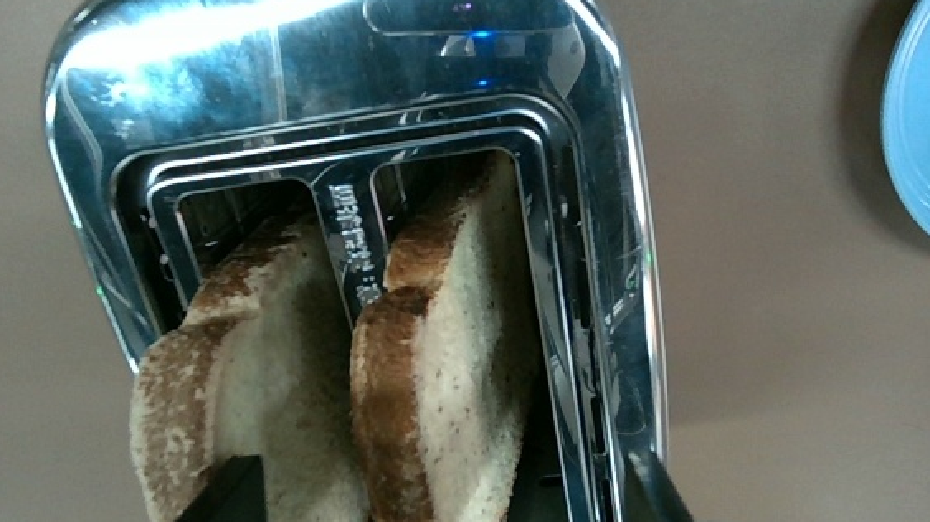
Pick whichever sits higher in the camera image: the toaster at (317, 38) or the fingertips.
The toaster at (317, 38).

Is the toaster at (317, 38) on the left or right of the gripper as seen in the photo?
Left.

